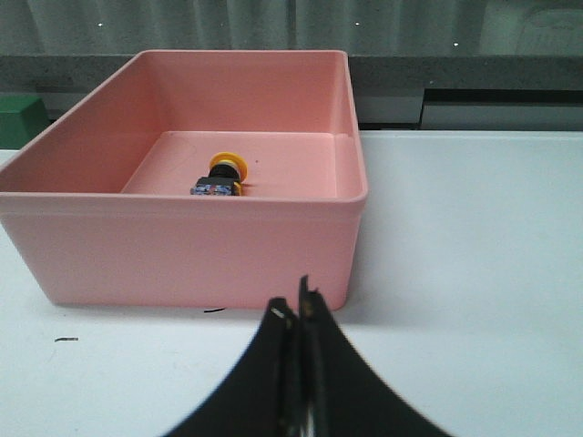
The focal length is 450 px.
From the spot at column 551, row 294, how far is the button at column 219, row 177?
0.284 m
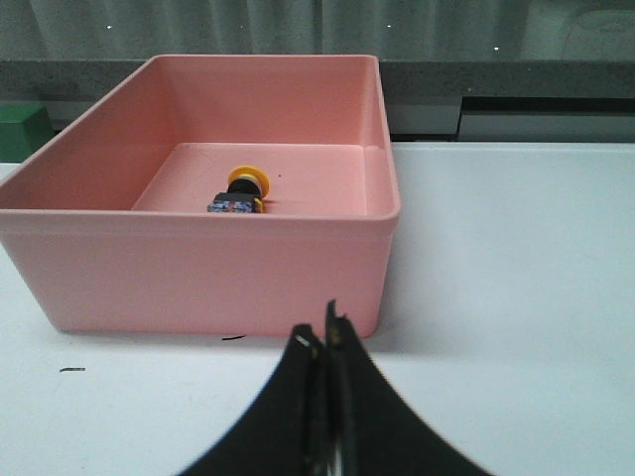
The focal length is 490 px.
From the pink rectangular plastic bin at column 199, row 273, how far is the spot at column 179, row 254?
0.017 m
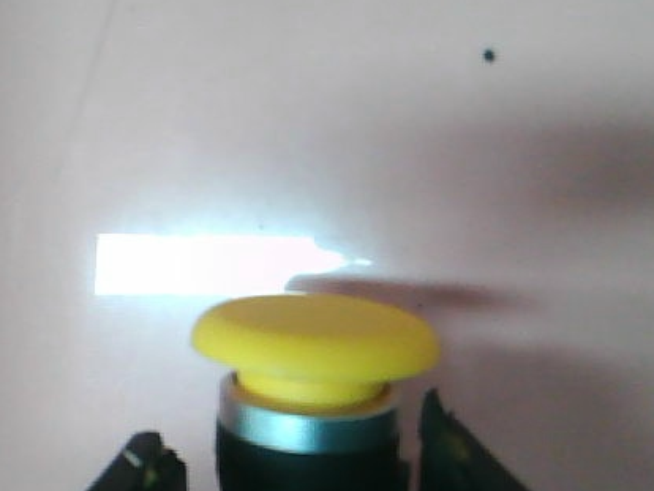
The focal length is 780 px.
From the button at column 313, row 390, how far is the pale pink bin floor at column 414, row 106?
0.078 m
